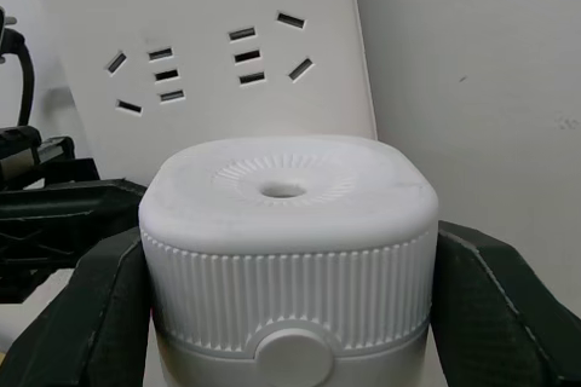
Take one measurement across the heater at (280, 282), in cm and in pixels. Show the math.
Actual size ~ 5.0 cm
Edge pixels: (154, 282), (431, 282)
Size in pixels = 431 - 154 = 277 px
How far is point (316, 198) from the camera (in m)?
0.086
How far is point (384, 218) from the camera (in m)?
0.077
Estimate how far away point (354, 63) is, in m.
0.131
